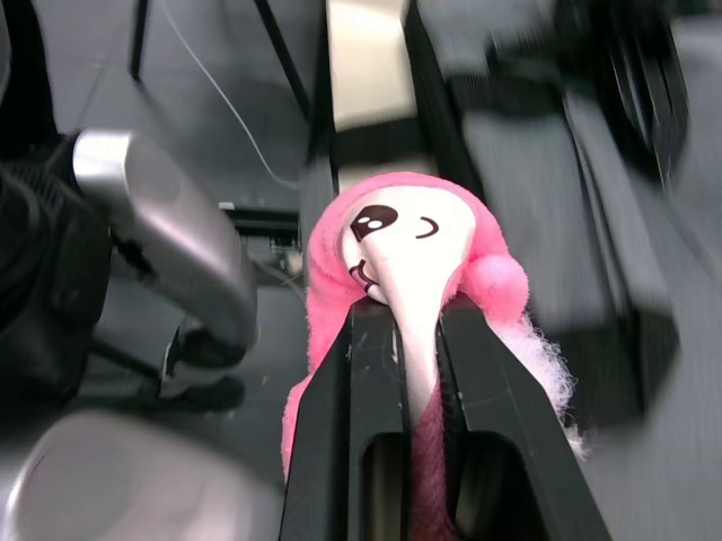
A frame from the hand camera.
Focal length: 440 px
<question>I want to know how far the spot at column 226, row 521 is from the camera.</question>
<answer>Roughly 33.0 centimetres.</answer>
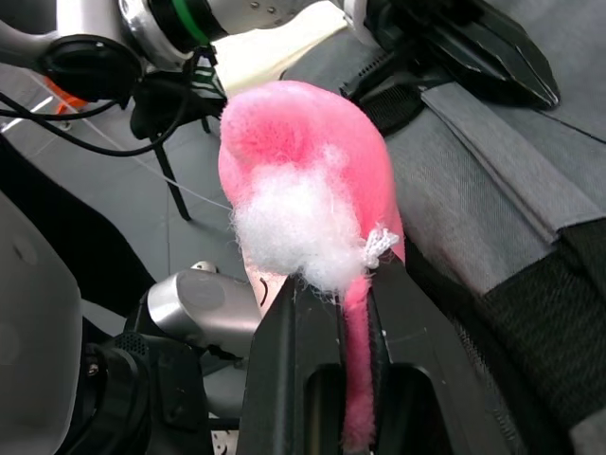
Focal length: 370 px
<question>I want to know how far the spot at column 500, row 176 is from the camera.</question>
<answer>Roughly 14.7 centimetres.</answer>
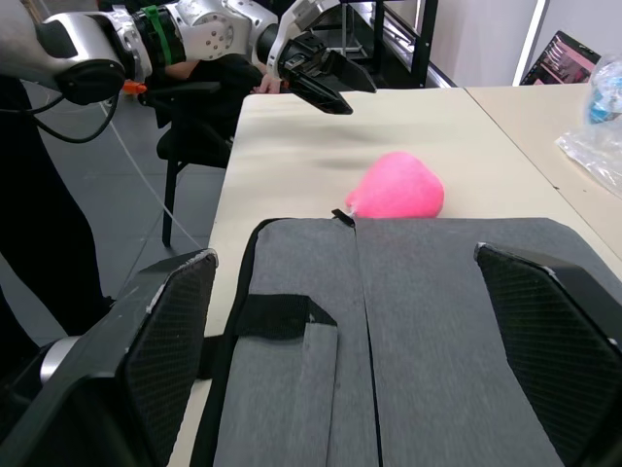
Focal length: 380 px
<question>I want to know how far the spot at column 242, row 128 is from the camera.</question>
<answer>Roughly 50.6 centimetres.</answer>
